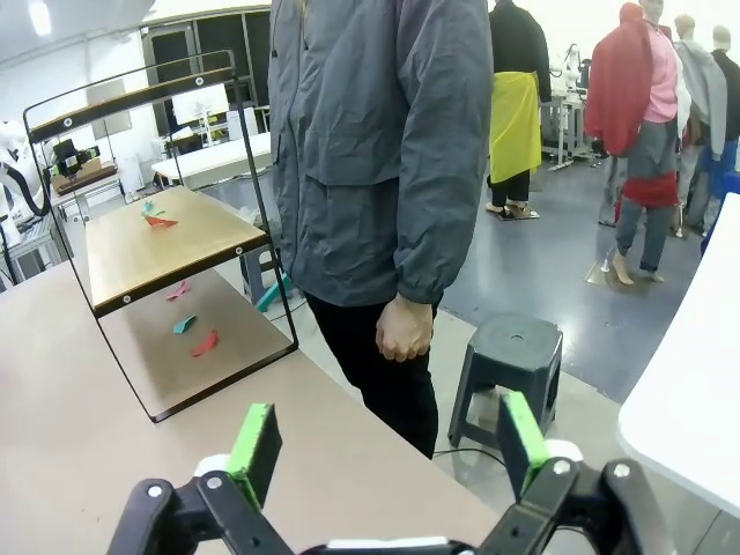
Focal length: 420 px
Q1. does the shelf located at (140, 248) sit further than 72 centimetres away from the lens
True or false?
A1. False

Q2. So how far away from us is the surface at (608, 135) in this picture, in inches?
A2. About 69 inches

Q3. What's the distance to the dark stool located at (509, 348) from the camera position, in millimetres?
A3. About 1151 millimetres

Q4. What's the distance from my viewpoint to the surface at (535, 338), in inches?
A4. About 46 inches

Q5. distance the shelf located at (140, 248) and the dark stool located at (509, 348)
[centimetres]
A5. About 100 centimetres

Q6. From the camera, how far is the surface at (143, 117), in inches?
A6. About 190 inches

